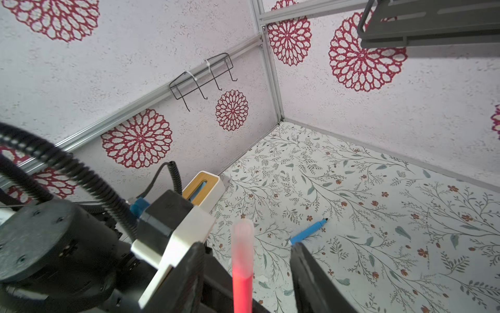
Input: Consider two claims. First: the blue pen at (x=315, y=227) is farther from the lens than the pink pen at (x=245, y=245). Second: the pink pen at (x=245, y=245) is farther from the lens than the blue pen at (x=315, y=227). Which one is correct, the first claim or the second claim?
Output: the first claim
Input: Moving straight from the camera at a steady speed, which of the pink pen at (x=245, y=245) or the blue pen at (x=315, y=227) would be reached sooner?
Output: the pink pen
